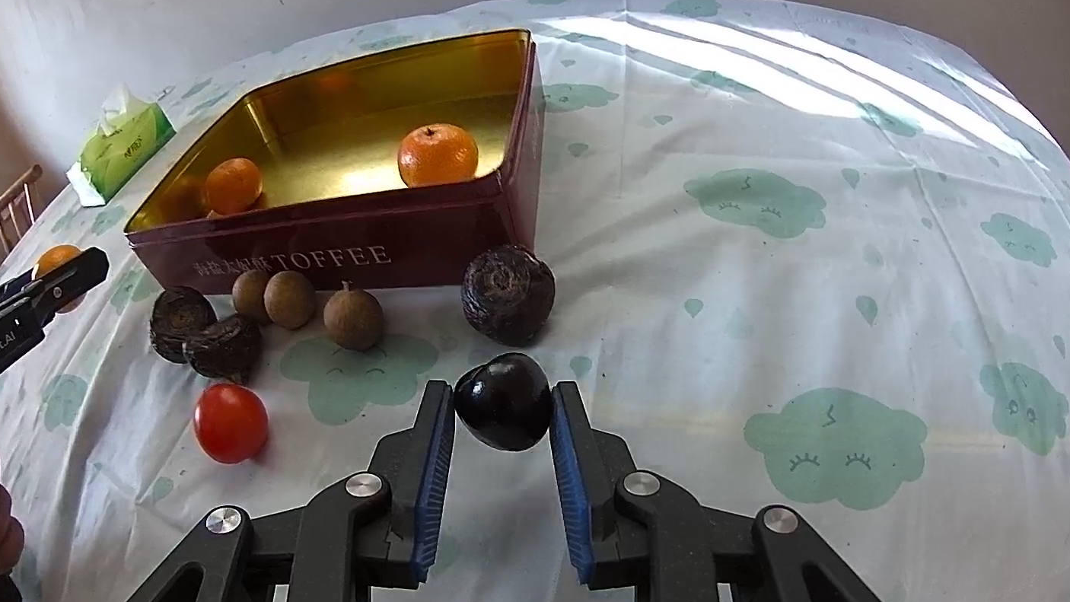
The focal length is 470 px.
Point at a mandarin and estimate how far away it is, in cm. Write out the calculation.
Position in the image: (437, 151)
Edges: (397, 158), (477, 149)
Size in the image = √((477 − 397)² + (158 − 149)²) = 81 px
Physical size ≈ 4.1 cm
Depth = focal length × physical size / size in the image = 470 × 4.1 / 81 = 23.8 cm
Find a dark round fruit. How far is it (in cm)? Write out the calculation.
Position in the image: (504, 402)
Edges: (466, 426), (548, 384)
Size in the image = √((548 − 466)² + (426 − 384)²) = 92 px
Physical size ≈ 2.3 cm
Depth = focal length × physical size / size in the image = 470 × 2.3 / 92 = 11.8 cm
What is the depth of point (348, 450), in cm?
15.3
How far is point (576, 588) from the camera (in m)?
0.109
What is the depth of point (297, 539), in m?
0.061
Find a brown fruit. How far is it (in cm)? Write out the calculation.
Position in the image: (352, 316)
Edges: (326, 305), (383, 334)
Size in the image = √((383 − 326)² + (334 − 305)²) = 64 px
Physical size ≈ 2.5 cm
Depth = focal length × physical size / size in the image = 470 × 2.5 / 64 = 18.4 cm
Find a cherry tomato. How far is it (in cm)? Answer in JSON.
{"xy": [230, 416], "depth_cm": 14.5}
